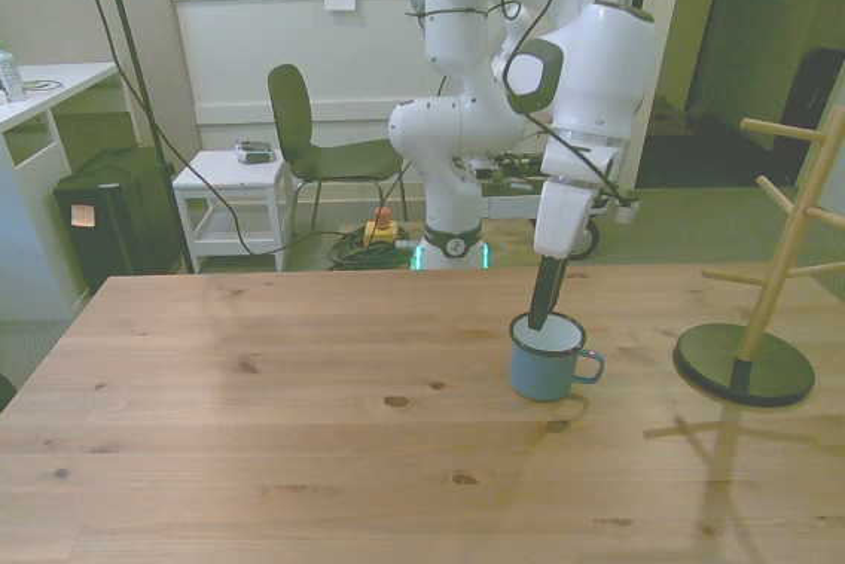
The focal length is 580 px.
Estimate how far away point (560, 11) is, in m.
0.77
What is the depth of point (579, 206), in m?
0.58
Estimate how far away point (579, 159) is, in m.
0.59
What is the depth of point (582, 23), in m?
0.60
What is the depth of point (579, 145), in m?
0.62
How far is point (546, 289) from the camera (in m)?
0.66
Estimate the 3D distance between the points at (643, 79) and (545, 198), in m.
0.16
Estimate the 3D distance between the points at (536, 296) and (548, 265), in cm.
4.2
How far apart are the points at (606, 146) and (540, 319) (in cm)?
20.0
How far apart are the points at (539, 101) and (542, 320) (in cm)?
24.6
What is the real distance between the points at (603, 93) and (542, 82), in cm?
7.4
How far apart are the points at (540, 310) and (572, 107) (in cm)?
22.2
